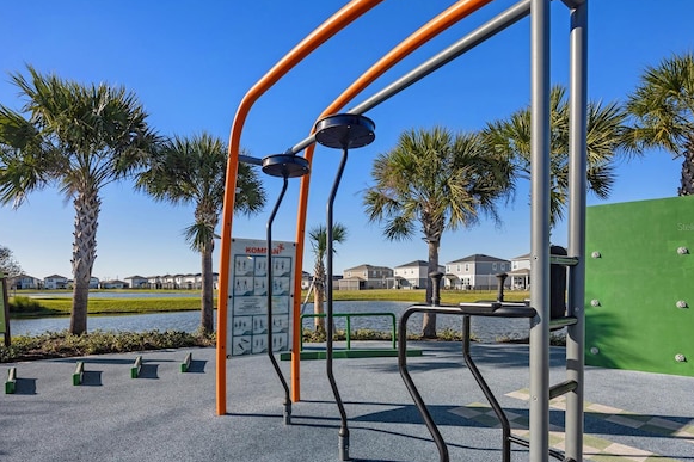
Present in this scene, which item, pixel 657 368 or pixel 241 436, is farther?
pixel 657 368

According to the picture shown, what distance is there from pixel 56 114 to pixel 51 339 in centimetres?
439

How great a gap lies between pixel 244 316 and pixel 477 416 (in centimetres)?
244

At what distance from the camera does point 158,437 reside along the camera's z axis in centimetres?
319

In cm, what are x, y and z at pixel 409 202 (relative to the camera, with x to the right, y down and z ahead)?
(149, -69, 942)

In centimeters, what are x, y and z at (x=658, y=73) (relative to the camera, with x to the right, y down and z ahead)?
(587, -297, 745)

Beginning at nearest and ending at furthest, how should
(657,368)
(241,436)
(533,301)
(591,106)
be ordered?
(533,301), (241,436), (657,368), (591,106)

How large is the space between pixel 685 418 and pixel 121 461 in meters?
4.86

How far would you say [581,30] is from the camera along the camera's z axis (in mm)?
1647

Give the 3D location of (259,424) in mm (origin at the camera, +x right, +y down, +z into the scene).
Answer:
(-787, 1741, 3505)

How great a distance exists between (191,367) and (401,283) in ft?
181

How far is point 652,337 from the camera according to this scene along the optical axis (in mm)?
5648

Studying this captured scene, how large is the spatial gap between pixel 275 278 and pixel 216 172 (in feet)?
19.9

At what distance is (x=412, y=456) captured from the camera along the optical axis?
2.90 metres

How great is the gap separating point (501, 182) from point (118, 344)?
8.55 meters

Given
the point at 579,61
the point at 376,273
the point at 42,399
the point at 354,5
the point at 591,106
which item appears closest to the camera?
the point at 579,61

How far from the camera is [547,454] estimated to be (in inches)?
52.6

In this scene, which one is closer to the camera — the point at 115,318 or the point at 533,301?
the point at 533,301

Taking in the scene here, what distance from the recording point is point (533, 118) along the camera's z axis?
1425mm

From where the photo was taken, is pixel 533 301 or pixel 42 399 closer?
pixel 533 301

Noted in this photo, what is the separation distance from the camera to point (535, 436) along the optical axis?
53.9 inches

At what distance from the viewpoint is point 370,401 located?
4.21m

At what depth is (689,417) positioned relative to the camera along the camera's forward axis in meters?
3.76
